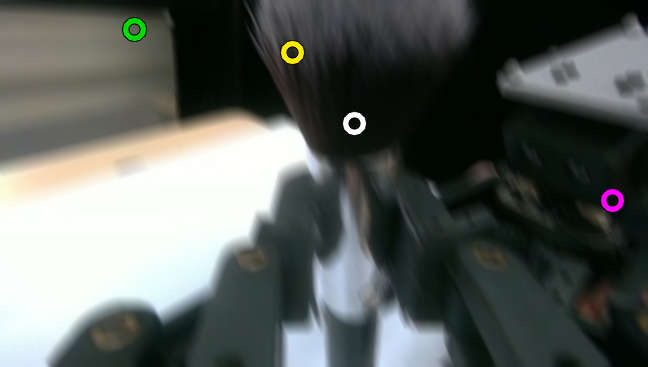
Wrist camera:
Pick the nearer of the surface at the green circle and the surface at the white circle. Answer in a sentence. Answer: In the depth comparison of the surface at the green circle and the surface at the white circle, the closer one is the surface at the white circle.
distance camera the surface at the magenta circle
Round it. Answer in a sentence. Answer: From the look of it, the surface at the magenta circle is 14 centimetres from the camera.
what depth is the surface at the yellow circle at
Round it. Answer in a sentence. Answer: The photo places the surface at the yellow circle at a depth of 7 centimetres.
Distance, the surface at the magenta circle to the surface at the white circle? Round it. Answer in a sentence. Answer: The estimated distance from the surface at the white circle to the surface at the magenta circle is 12 centimetres.
